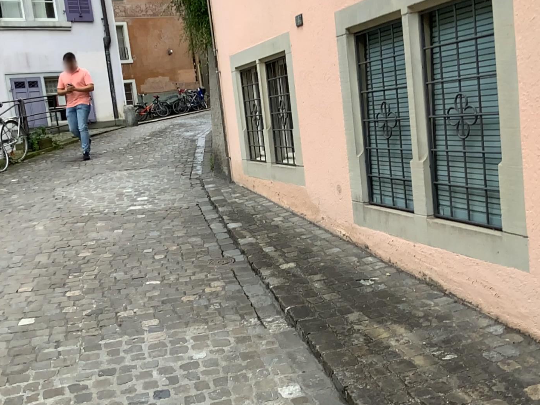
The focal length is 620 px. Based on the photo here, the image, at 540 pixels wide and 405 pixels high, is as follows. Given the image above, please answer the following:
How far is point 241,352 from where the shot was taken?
2.94 meters

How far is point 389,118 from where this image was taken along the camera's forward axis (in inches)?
146

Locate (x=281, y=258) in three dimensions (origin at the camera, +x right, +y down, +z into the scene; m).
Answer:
(0.08, 0.36, 4.01)

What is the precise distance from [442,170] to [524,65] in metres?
0.89

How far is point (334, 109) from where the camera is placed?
417cm

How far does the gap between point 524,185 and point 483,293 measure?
25.9 inches

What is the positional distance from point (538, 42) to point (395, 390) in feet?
4.82

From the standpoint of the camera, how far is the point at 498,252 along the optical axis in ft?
9.48

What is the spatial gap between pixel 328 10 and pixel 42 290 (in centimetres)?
255

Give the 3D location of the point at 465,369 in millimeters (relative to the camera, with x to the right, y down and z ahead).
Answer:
(786, 670, 2498)

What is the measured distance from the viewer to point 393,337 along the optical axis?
282 centimetres

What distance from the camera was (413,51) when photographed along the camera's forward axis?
3251 mm

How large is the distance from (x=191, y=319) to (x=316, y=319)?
0.70m

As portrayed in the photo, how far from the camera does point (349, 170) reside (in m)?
4.11

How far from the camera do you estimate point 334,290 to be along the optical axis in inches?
134

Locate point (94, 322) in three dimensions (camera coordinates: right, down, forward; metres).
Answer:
(-0.94, 0.65, 3.37)

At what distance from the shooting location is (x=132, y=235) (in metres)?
4.99

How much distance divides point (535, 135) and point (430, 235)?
1.01 meters
